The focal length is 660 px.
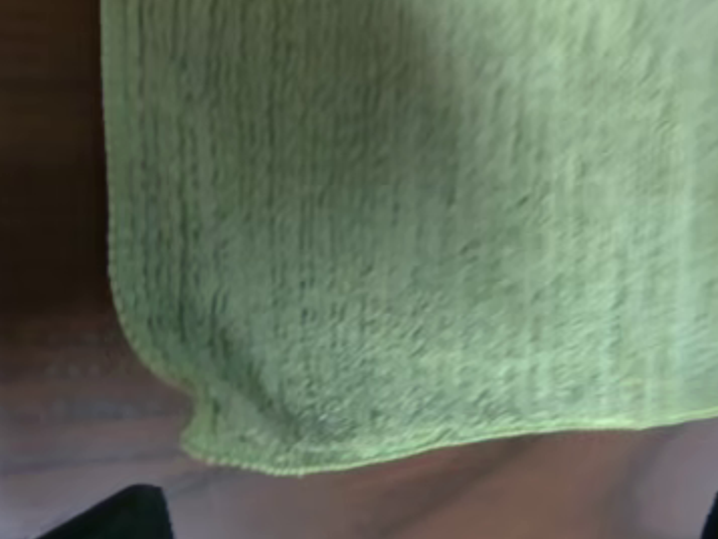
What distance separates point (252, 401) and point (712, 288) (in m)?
0.16

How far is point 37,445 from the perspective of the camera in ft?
0.45

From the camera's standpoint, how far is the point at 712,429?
0.22 m

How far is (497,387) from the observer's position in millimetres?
180

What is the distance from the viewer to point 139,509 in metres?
0.09

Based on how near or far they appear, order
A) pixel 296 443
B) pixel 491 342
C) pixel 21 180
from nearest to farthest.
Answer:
1. pixel 21 180
2. pixel 296 443
3. pixel 491 342

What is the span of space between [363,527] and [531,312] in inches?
2.94

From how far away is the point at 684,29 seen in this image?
202mm

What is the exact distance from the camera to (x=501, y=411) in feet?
0.59

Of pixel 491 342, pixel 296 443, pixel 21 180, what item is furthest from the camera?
pixel 491 342

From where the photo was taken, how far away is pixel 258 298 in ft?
0.50

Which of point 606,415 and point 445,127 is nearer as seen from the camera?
point 445,127

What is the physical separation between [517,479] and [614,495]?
0.04m

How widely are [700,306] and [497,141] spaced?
99 millimetres

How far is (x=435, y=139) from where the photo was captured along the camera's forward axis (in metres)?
0.17

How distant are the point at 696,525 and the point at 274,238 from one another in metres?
0.18

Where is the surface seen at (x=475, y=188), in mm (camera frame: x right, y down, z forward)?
(32, -22, 174)

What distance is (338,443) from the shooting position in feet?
0.53

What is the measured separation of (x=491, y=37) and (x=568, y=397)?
10.6 centimetres

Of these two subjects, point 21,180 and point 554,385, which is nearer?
point 21,180

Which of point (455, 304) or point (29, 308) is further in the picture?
point (455, 304)

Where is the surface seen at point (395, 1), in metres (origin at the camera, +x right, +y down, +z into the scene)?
(0.009, -0.066, 0.162)

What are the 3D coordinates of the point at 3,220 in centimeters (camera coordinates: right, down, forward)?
(-6.8, -0.9, 13.3)
